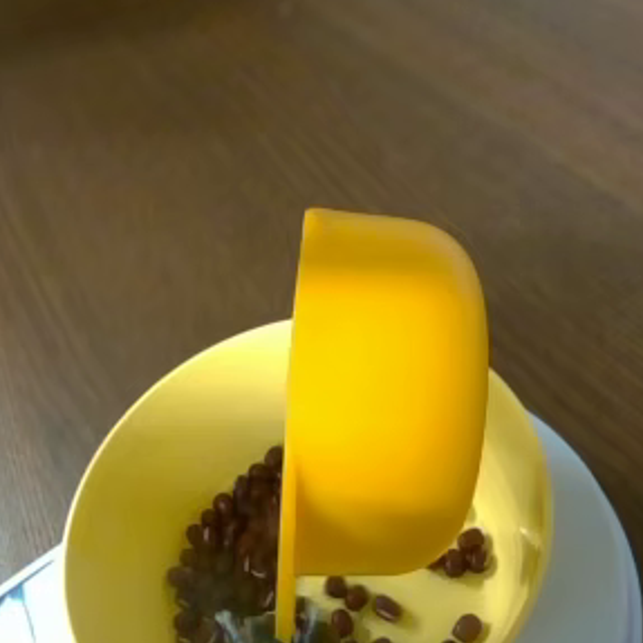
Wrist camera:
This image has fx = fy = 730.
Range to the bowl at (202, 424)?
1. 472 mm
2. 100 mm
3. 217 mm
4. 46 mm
3. 217 mm
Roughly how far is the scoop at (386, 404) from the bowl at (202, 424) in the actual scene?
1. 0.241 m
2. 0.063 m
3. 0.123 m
3. 0.123 m
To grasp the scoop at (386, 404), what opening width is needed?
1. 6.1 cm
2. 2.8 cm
2. 2.8 cm
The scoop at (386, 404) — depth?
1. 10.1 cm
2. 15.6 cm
1. 10.1 cm
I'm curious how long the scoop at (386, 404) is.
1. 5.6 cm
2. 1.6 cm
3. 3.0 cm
1. 5.6 cm
